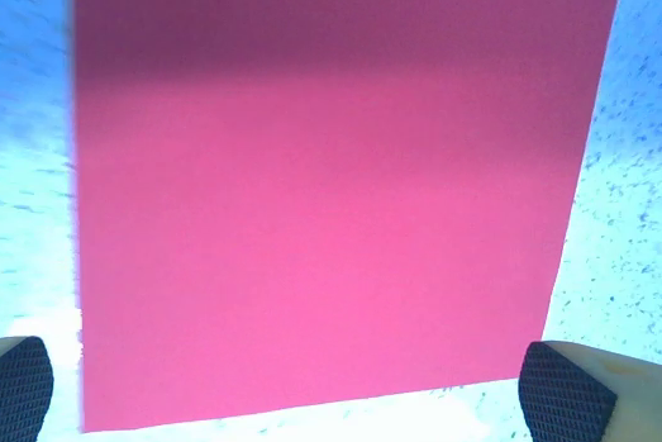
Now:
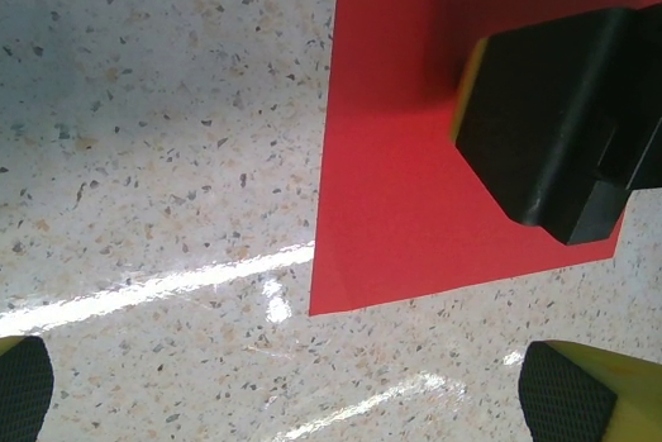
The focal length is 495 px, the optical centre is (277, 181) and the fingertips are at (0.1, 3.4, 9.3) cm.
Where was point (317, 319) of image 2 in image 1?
[97, 437]
